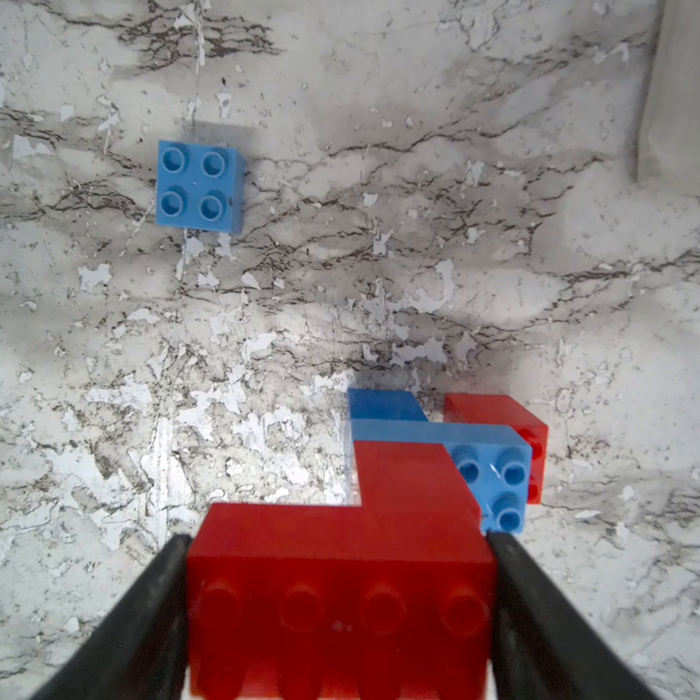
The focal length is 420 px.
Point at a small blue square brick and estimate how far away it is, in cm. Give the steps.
Position in the image: (199, 174)
Edges: (157, 185), (242, 190)
Size in the image = sqrt((242 - 157)**2 + (190 - 185)**2) = 85 px
Actual size ~ 3.5 cm
Distance from the camera = focal length * actual size / size in the image = 420 * 3.5 / 85 = 17.3 cm
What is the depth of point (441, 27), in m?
0.183
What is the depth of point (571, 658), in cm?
5.5
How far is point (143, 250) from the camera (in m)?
0.196
